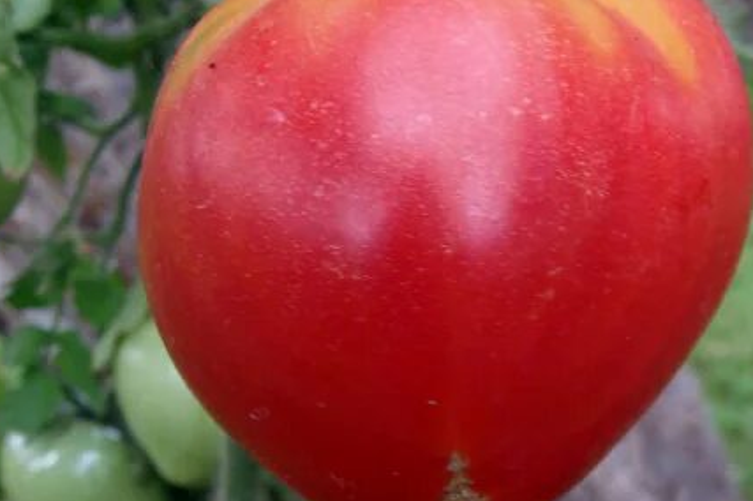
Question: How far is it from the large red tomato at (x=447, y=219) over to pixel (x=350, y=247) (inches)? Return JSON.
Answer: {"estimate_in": 0.6}

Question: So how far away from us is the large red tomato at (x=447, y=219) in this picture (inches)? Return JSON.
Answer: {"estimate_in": 11.0}

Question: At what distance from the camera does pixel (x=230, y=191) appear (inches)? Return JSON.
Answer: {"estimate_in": 11.3}

